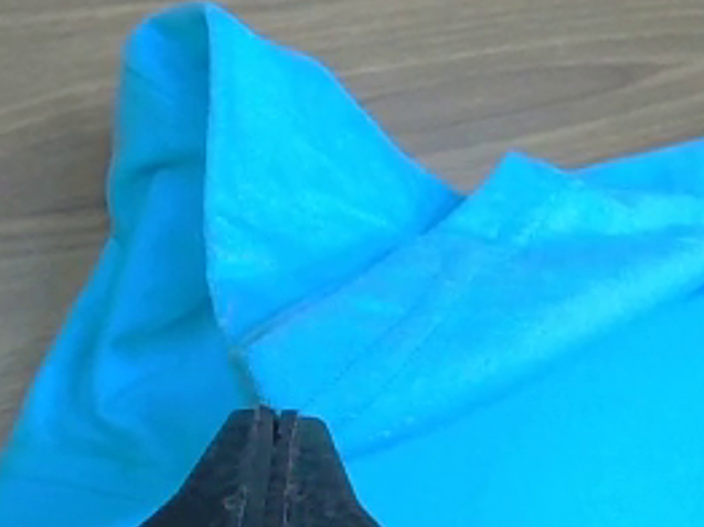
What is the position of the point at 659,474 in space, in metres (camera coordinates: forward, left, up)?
(0.336, -0.099, -0.068)

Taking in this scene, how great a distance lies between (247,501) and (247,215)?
14.6 cm

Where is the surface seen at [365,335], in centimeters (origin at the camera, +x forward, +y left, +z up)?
(26.0, -0.3, -1.8)

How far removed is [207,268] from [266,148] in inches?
1.27

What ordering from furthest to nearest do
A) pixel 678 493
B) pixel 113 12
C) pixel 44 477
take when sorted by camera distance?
pixel 678 493 > pixel 113 12 > pixel 44 477

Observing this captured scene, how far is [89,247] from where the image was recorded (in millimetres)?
281

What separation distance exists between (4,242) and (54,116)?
3.8 centimetres

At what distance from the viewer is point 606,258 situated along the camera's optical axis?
0.311 m

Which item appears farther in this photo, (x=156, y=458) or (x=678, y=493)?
(x=678, y=493)

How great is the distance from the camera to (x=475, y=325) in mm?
284

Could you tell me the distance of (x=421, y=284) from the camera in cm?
27.3

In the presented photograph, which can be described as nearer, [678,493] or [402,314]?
[402,314]

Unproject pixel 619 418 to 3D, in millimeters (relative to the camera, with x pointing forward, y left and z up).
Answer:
(334, -85, -50)

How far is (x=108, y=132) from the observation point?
0.291m

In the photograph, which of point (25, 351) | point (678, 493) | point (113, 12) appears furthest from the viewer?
point (678, 493)

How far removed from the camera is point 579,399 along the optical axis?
1.082 feet

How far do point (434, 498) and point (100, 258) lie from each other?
118mm

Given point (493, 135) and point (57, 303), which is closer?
point (57, 303)

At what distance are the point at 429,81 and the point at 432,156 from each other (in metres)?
0.025

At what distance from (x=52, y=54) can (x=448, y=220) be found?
0.118m

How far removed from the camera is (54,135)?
0.284 metres

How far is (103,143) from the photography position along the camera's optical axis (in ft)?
0.949

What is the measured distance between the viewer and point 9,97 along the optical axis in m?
0.281
